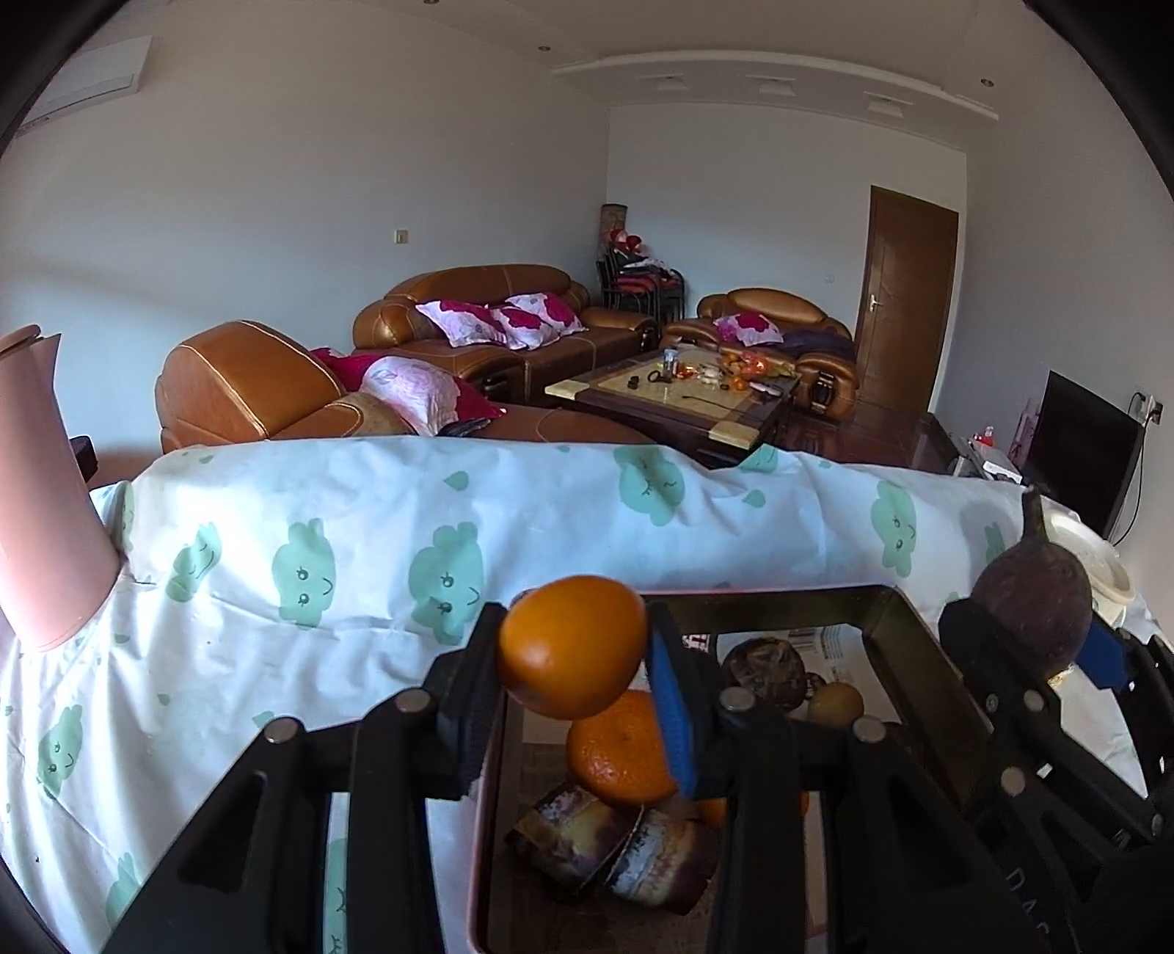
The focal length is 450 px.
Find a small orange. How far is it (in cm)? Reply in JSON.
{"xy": [572, 643], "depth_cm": 9.6}
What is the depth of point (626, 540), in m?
0.24
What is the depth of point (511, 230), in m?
3.00
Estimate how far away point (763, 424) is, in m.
1.47
